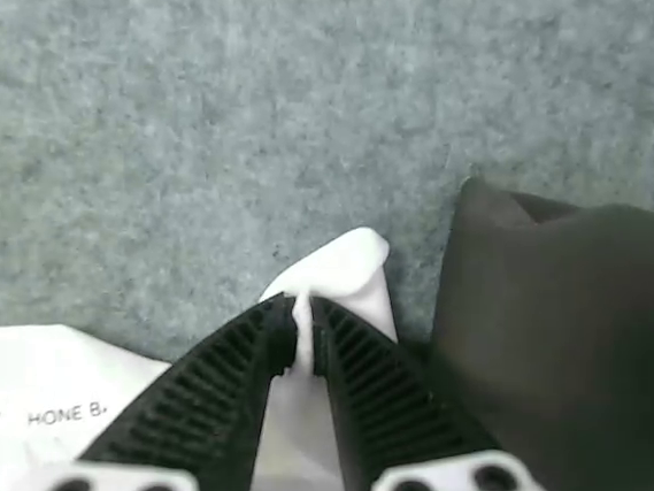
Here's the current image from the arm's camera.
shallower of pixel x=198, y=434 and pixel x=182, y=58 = Pixel x=198, y=434
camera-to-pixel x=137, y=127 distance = 119 millimeters
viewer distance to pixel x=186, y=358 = 102 millimeters
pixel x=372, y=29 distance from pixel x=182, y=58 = 42 millimeters
